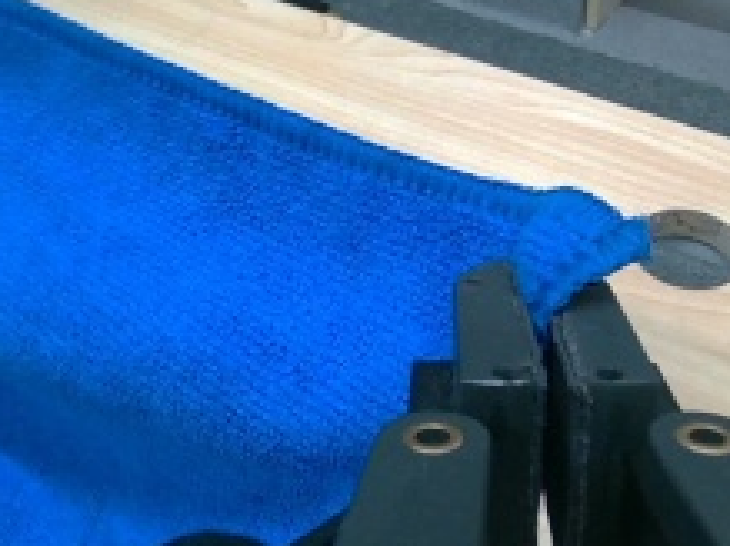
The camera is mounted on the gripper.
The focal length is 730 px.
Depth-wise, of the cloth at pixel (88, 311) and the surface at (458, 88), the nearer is the cloth at pixel (88, 311).
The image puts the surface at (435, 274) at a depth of 0.13 m.
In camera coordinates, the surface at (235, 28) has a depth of 0.48 m.
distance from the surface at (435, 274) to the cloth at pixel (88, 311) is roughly 0.09 m
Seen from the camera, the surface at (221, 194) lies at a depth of 0.17 m.
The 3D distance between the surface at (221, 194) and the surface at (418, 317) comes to 0.06 m.
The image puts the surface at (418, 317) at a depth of 0.13 m.
